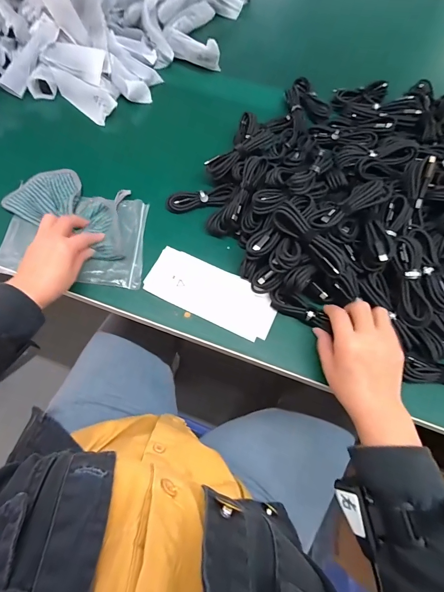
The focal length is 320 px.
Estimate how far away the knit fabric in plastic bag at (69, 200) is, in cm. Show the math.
Edges: (1, 201), (122, 243)
Actual size ≈ 19.9 cm
Size in pixels = √((122 − 1)² + (243 − 201)²) = 128 px
Distance = focal length × actual size ÷ size in pixels = 320 × 19.9 ÷ 128 = 49.8 cm
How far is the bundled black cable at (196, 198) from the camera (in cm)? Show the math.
Edges: (166, 205), (232, 192)
Actual size ≈ 10.8 cm
Size in pixels = √((232 − 166)² + (205 − 192)²) = 67 px
Distance = focal length × actual size ÷ size in pixels = 320 × 10.8 ÷ 67 = 51.6 cm
